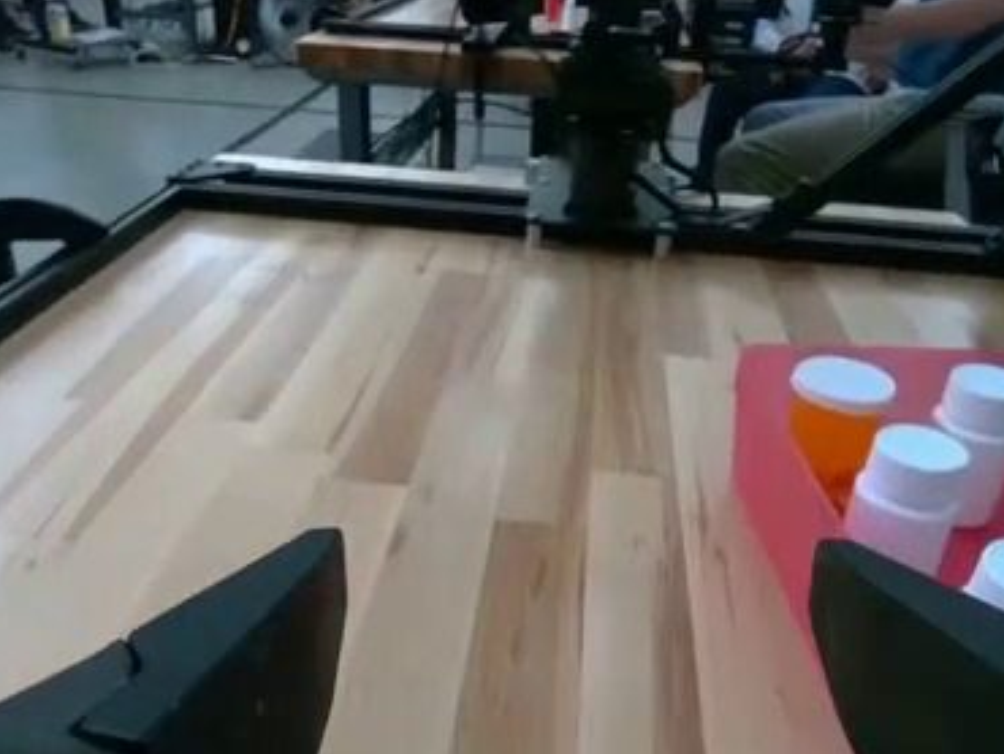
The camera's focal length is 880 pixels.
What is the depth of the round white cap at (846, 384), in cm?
37.8
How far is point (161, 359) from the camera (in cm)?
52.8
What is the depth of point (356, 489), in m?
0.426
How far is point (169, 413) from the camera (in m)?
0.476
